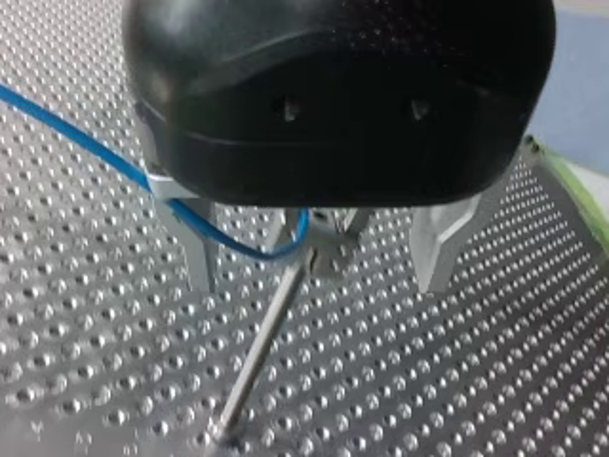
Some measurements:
**What's the difference between how far the spot at column 99, row 412 is and how far the clip at column 328, row 246 is from the camera?
Options: 2.0 cm | 1.0 cm | 4.1 cm | 0.5 cm**
4.1 cm

**What's the z-distance of the spot at column 330, row 397 from the camera?
Options: 31.5 cm | 46.2 cm | 67.7 cm | 21.5 cm**
31.5 cm

**Which one is more in the foreground, the spot at column 575, row 96 or the spot at column 383, row 223?
Options: the spot at column 575, row 96 | the spot at column 383, row 223**
the spot at column 383, row 223

**which one closer to camera, the spot at column 290, row 280 or the spot at column 577, row 389?
Options: the spot at column 290, row 280 | the spot at column 577, row 389**
the spot at column 290, row 280

**The clip at column 328, row 246 from the spot at column 330, row 397, distance?
Options: 25.1 cm | 13.2 cm**
13.2 cm

**Tell me the distance between the camera and the spot at column 65, row 82.
Options: 48.7 cm | 95.8 cm**
48.7 cm

**Could you tell me how far apart the spot at column 290, row 280 and the spot at column 575, row 96 really are?
Options: 11.6 cm | 101.0 cm | 49.1 cm | 23.9 cm**
101.0 cm

**How much distance lies between the spot at column 99, row 412 and the spot at column 65, row 82, point to point?
Options: 49.9 cm | 75.7 cm | 21.7 cm | 32.9 cm**
32.9 cm

